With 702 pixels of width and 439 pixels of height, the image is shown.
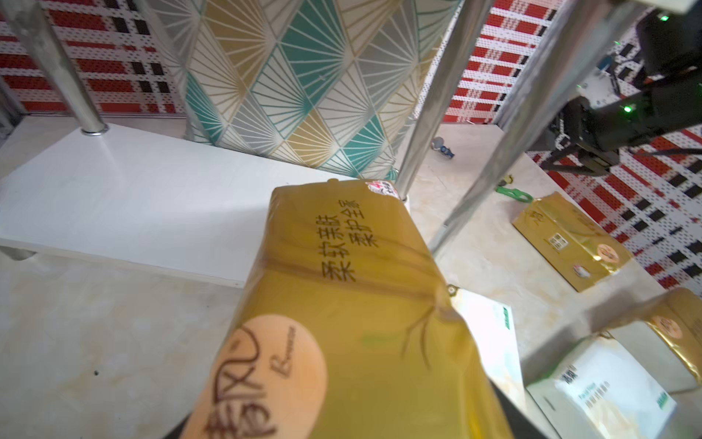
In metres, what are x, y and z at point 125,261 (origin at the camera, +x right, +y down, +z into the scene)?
(-0.235, 0.041, 0.262)

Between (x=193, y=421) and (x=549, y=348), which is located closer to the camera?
(x=193, y=421)

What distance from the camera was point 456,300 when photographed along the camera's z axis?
1.040 feet

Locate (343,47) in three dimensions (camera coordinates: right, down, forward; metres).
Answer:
(-0.008, -0.169, 0.260)

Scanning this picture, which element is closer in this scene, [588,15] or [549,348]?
[588,15]

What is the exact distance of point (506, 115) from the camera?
81.0 cm

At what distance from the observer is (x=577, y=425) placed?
270 mm

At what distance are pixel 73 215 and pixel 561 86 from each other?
0.445 meters

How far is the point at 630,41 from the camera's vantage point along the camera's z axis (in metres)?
0.537

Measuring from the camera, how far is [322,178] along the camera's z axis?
394 mm

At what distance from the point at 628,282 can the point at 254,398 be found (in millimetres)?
700

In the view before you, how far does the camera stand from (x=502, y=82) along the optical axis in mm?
739

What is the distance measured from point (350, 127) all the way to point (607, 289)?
0.541 meters

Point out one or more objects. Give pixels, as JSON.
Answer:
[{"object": "gold box", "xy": [342, 305]}]

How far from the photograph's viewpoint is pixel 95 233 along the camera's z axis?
0.274 m

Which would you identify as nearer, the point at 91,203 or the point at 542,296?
the point at 91,203

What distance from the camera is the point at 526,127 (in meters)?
0.129

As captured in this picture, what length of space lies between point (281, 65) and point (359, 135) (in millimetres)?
130
